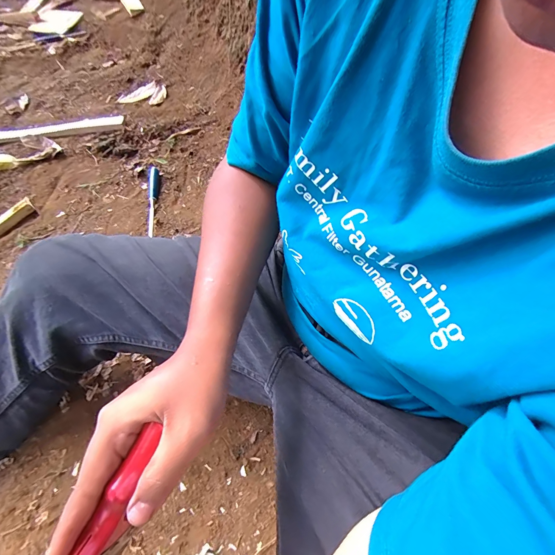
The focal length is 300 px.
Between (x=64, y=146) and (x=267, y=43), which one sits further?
(x=64, y=146)

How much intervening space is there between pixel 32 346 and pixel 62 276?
11.2 cm

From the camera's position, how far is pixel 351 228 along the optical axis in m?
0.219

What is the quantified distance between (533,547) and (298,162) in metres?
0.238

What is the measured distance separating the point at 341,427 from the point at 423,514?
14.4cm

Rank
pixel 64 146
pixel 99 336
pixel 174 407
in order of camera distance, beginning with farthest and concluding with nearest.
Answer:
pixel 64 146
pixel 99 336
pixel 174 407

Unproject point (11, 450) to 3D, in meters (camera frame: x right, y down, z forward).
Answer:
(-0.450, 0.292, 0.515)

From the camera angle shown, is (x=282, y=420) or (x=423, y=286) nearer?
(x=423, y=286)

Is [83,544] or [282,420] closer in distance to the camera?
[83,544]

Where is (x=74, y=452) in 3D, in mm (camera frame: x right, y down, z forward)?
(-336, 291, 505)

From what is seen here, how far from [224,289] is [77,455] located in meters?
0.464

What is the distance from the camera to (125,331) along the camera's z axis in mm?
394

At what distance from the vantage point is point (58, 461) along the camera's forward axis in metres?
0.502

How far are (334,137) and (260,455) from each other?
486 mm

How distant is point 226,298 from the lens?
267 mm

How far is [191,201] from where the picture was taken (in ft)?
2.602

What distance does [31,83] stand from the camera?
1.212 metres

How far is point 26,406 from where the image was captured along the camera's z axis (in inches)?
18.00

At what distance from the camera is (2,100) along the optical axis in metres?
1.139

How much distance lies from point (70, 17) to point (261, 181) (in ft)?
6.932

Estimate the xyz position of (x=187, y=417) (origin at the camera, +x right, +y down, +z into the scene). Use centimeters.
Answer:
(-6.0, 9.4, 20.5)

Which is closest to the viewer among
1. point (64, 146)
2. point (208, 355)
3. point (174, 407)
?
point (174, 407)

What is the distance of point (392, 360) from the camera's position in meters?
0.209
